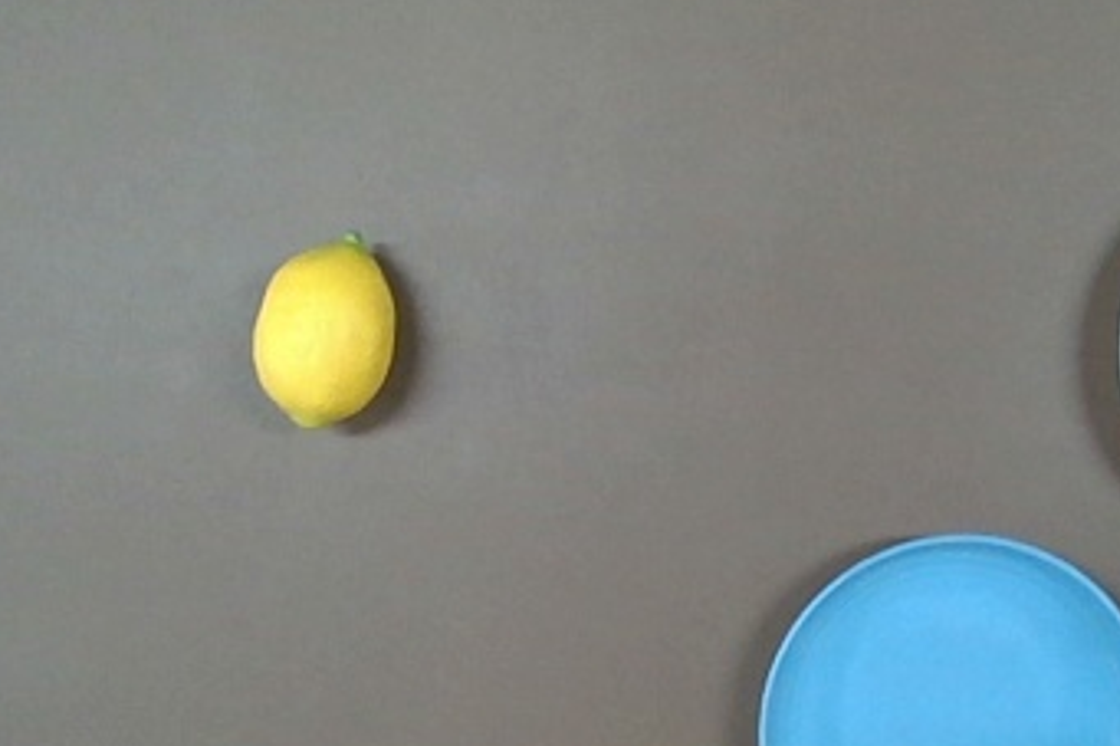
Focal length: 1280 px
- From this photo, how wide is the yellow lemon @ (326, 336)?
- 2.7 inches
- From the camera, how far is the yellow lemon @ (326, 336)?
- 22.6 inches
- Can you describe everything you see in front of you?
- A yellow lemon with a small green tip lies on a plain grey-brown surface, left of centre. Part of a round blue dish shows in the bottom right corner. At the right edge there is a dark curved shadow, with whatever casts it almost entirely out of view.
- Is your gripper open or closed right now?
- I can't tell, because no part of my gripper is visible in this view.
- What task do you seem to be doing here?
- I can't tell for certain, but the scene would suit picking up the lemon and putting it on the blue dish.
